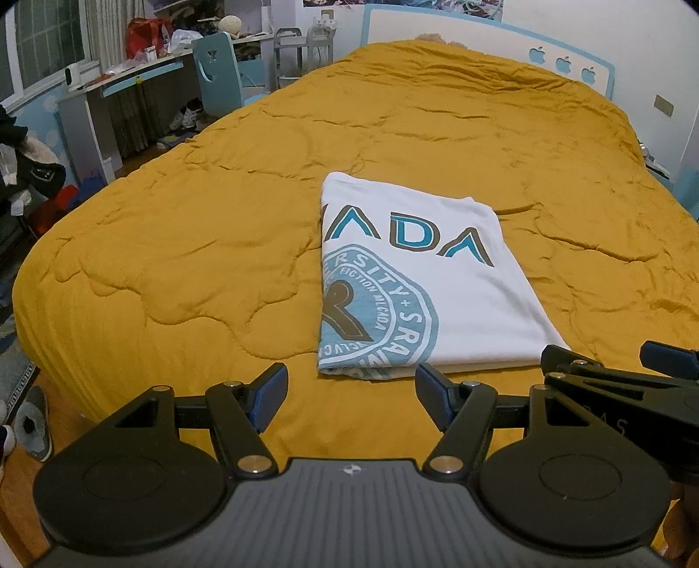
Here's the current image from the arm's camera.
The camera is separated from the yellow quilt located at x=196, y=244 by 37.2 centimeters.
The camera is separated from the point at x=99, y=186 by 171.2 centimeters.
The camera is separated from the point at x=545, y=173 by 64.3 centimeters.
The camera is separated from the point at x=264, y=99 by 86.6 centimeters.
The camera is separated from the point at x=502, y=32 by 133.3 centimeters.
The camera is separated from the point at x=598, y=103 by 119.4 centimeters.
